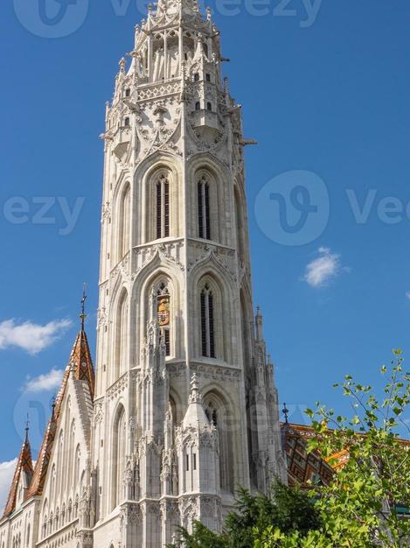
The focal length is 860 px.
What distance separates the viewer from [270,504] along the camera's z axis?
101 ft

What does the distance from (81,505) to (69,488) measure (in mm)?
4007

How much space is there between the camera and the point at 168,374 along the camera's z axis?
4086cm

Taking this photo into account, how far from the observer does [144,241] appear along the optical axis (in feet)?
149

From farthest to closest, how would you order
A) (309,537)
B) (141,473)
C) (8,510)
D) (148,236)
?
(8,510) → (148,236) → (141,473) → (309,537)

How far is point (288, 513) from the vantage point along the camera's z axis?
98.0 ft

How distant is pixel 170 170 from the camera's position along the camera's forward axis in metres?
46.9

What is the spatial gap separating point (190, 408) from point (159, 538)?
223 inches

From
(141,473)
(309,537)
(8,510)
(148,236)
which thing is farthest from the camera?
(8,510)

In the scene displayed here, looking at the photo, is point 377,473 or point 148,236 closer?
point 377,473

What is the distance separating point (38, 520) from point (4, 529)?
19.7 feet

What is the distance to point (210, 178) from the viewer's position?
47.4m

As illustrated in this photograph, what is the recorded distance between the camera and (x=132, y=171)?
4730cm

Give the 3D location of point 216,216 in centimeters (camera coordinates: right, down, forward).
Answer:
(61, -309, 4637)

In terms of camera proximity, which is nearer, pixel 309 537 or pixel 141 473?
pixel 309 537

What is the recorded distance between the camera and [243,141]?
51337mm

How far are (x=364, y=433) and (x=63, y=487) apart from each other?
28262 millimetres

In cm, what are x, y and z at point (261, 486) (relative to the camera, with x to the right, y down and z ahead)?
(264, 977, 4035)

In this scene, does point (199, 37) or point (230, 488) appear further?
point (199, 37)

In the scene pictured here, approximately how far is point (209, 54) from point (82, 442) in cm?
2404

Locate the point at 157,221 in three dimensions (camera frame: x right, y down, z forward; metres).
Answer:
(-2.52, -2.84, 46.17)

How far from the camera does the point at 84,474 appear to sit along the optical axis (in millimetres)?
43697

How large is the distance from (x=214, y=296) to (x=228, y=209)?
5.19 metres
